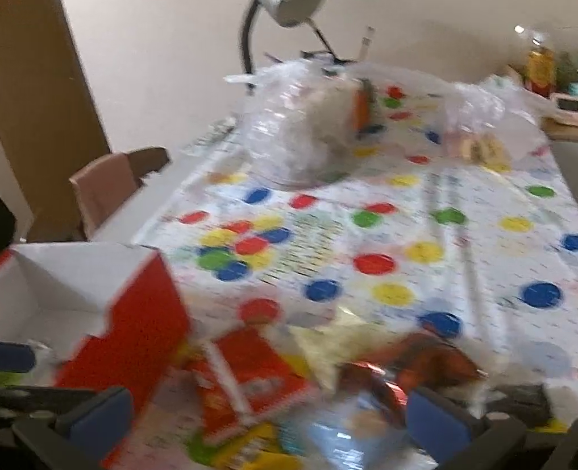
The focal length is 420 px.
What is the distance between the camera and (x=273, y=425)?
303 mm

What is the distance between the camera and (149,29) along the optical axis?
1050 millimetres

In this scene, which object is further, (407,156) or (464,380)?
(407,156)

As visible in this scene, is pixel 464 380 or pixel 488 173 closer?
pixel 464 380

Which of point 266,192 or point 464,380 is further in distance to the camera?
point 266,192

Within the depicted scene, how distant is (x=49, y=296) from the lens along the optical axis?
19.45 inches

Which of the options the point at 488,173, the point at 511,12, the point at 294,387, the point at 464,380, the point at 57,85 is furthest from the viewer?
the point at 57,85

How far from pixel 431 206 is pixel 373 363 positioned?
0.306 metres

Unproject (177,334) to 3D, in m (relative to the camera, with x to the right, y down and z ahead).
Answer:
(-0.110, 0.097, 0.402)

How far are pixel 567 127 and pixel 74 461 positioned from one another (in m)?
0.883

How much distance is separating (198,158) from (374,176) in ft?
1.304

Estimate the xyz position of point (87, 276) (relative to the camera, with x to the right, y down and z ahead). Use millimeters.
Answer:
(-231, 43, 447)

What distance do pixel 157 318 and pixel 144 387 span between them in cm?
6.5

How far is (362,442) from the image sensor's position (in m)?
0.268

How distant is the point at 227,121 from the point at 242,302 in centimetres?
68.2

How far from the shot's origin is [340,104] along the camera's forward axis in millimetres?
599

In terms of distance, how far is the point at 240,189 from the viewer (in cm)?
68.3

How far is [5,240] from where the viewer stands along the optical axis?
5.469ft

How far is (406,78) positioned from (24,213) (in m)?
2.060

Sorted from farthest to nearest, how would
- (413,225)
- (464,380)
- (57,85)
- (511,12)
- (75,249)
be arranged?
(57,85)
(511,12)
(413,225)
(75,249)
(464,380)

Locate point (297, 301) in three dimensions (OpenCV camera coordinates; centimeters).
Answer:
(0.9, 6.8, 43.6)

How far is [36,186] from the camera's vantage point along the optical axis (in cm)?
201.5

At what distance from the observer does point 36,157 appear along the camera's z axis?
2008 mm
